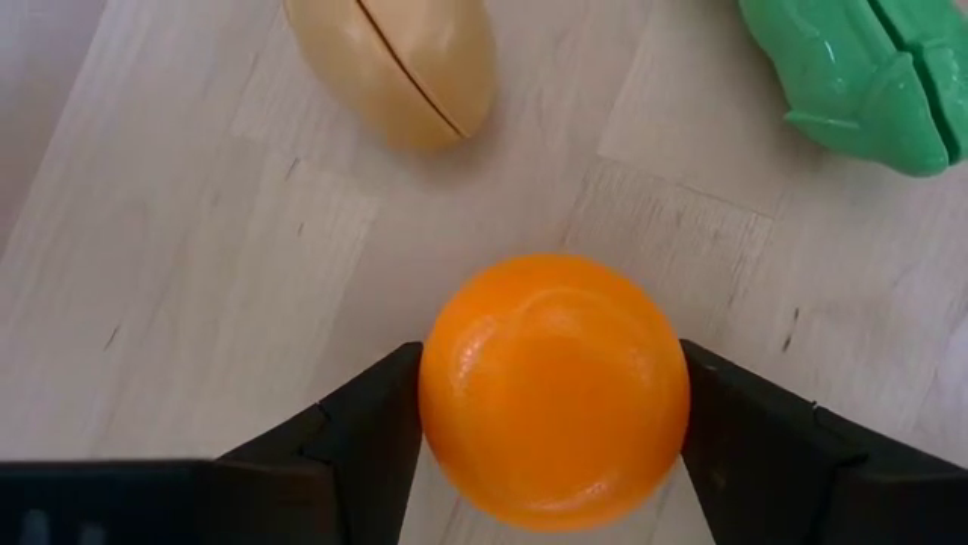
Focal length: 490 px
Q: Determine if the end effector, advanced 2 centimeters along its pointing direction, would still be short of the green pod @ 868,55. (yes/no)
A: no
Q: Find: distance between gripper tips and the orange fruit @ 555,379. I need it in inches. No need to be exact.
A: Approximately 1 inch.
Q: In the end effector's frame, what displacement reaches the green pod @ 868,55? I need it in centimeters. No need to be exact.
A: Move the gripper 6 centimeters to the right, 6 centimeters up and 1 centimeter forward.
